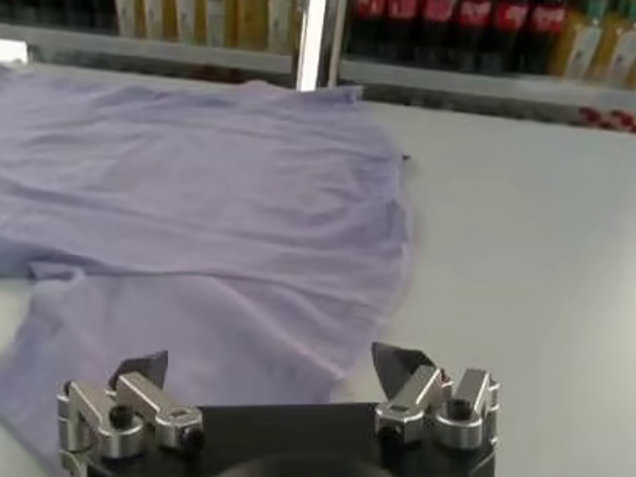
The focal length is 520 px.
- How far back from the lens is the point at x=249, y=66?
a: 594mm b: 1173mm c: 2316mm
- b: 1173mm
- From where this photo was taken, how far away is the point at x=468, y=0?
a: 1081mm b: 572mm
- a: 1081mm
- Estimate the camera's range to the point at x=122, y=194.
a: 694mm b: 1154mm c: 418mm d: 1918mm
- c: 418mm
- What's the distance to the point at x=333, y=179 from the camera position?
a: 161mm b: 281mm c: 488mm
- c: 488mm
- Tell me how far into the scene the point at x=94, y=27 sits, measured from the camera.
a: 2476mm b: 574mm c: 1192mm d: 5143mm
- c: 1192mm
